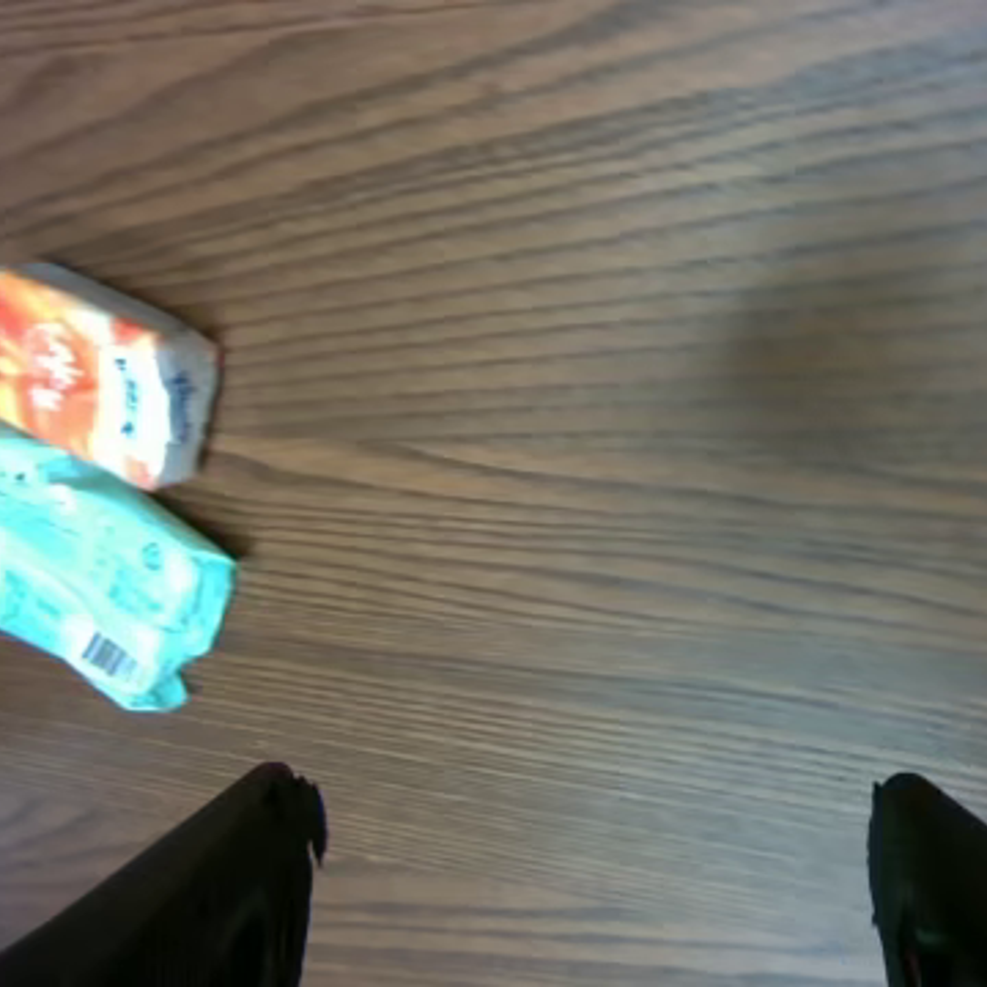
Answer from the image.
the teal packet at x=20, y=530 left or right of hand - Left.
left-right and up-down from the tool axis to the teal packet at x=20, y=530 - Left by 20 centimetres, then down by 7 centimetres.
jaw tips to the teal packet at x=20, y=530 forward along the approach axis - 19 centimetres.
